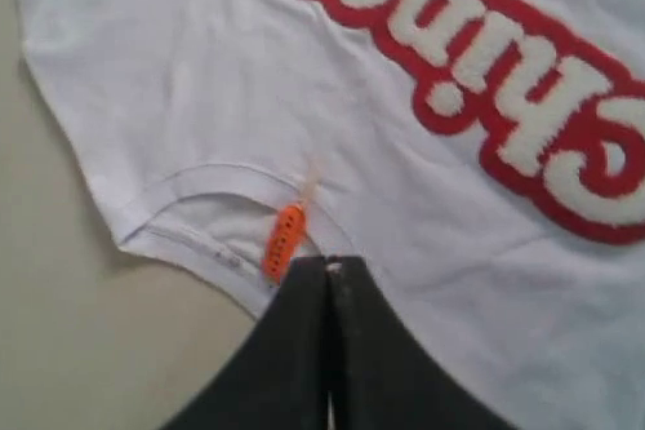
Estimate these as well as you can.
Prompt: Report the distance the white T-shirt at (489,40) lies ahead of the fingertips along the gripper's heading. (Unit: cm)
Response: 24.6

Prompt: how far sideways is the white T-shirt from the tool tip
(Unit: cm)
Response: right by 9.3

